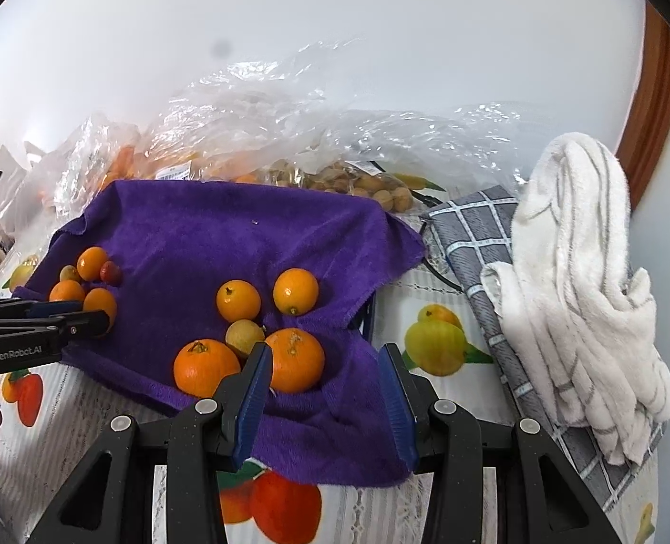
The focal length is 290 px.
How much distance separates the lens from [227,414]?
0.07 metres

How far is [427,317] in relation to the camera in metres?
0.23

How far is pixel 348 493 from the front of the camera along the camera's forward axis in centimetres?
13.8

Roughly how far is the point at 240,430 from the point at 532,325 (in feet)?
0.63

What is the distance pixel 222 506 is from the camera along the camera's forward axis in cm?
12.5

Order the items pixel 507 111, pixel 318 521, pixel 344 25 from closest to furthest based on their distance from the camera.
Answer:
pixel 318 521, pixel 507 111, pixel 344 25

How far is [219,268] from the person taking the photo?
0.24 meters

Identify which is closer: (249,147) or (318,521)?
(318,521)

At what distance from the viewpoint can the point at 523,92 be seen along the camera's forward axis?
0.27 meters

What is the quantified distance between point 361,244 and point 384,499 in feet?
0.63

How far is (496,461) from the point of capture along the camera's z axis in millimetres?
61

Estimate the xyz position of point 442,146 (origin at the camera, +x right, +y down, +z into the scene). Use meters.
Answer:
(0.094, -0.109, 0.227)

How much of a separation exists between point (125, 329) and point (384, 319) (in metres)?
0.21

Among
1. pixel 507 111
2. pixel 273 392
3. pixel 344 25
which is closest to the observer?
pixel 273 392

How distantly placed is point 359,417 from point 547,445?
0.321ft

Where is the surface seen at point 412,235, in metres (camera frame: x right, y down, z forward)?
(0.070, -0.033, 0.257)

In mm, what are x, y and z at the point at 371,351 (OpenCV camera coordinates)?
(21, 46, 165)

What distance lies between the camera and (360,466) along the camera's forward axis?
5.38 inches

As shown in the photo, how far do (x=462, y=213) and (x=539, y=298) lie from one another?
11.1 cm

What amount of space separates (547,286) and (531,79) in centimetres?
28.2

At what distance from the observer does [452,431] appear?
64 millimetres

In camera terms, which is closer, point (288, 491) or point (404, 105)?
point (288, 491)

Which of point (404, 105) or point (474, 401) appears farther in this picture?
point (404, 105)
